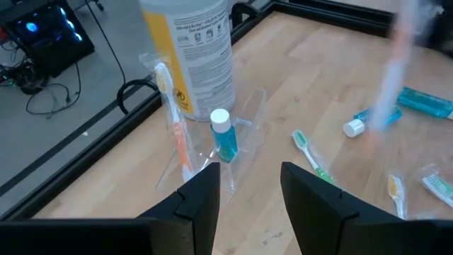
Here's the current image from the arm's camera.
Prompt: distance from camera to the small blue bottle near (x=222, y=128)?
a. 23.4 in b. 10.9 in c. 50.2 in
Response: b. 10.9 in

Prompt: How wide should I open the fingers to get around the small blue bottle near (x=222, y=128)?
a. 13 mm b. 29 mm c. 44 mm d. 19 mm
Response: b. 29 mm

